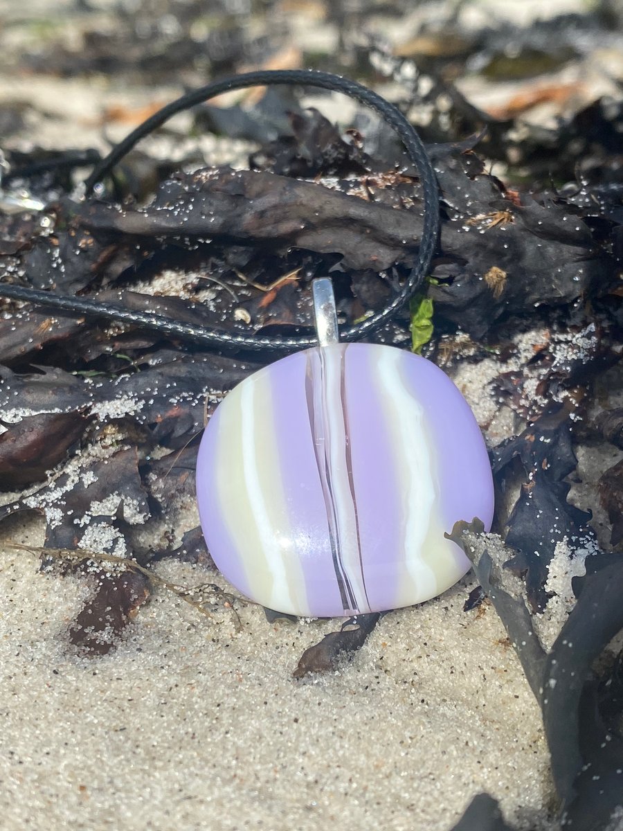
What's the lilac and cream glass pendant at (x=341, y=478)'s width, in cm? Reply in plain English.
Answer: It's about 3.4 cm across.
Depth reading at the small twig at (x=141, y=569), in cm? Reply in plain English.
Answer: Maybe 11.4 cm.
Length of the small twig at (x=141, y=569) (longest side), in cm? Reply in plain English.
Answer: I'd put the small twig at (x=141, y=569) at 3.0 cm.
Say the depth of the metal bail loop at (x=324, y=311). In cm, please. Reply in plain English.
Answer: Maybe 11.7 cm.
